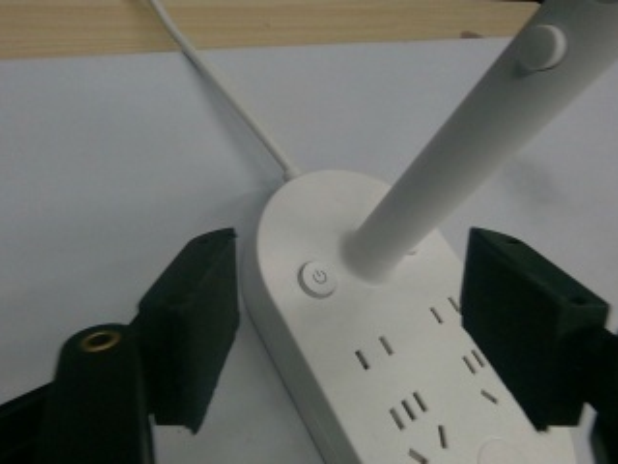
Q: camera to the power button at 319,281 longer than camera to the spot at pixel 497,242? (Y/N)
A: Y
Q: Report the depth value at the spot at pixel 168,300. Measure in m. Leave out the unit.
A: 0.069
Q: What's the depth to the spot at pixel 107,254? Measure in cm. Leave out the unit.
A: 18.1
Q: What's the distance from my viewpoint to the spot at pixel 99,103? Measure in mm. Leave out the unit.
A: 219
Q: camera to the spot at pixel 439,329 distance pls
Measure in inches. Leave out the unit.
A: 7.1
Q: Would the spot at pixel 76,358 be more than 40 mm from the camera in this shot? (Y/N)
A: Y
